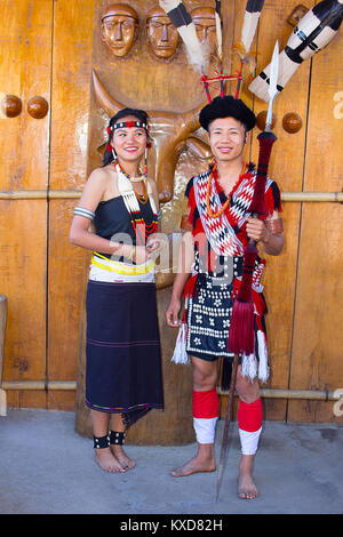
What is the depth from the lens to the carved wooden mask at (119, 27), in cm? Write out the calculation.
Edge pixels: (119, 3), (119, 58)
Physical size across the view ≈ 24.9 cm
Size in the image = 58 − 3 = 55 px
Focal length ≈ 500 px
Distance = focal length × physical size / size in the image = 500 × 24.9 / 55 = 226.4 cm
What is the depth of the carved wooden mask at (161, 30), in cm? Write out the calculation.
Edge pixels: (156, 7), (169, 59)
Physical size across the view ≈ 24.5 cm
Size in the image = √((169 − 156)² + (59 − 7)²) = 54 px
Distance = focal length × physical size / size in the image = 500 × 24.5 / 54 = 226.9 cm
